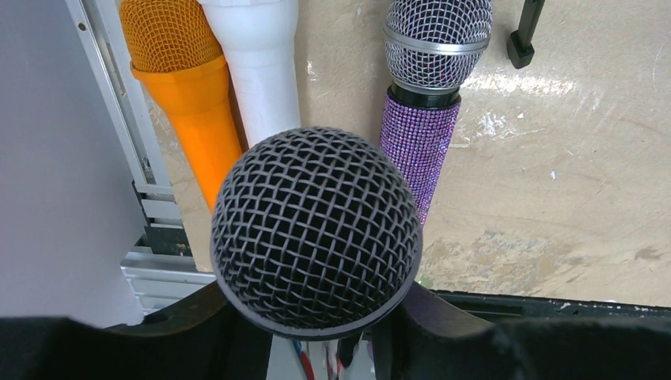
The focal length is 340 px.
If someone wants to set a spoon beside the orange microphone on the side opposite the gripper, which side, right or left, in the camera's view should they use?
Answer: Left
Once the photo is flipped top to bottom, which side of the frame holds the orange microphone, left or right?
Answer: Left
